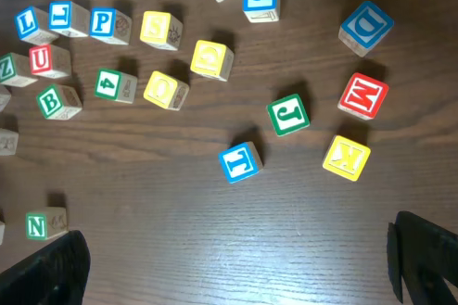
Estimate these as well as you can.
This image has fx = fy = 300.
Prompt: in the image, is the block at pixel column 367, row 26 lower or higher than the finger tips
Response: higher

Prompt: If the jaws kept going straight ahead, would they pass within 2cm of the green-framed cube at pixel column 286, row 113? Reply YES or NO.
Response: NO

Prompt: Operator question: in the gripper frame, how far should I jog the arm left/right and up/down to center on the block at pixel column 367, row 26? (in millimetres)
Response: 112mm right, then 52mm up

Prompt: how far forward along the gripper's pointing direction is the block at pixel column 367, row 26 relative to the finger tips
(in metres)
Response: about 0.190m

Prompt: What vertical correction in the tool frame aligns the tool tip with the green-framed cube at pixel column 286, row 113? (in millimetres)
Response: 20mm down

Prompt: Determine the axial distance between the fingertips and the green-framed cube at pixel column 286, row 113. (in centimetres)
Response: about 17.7cm

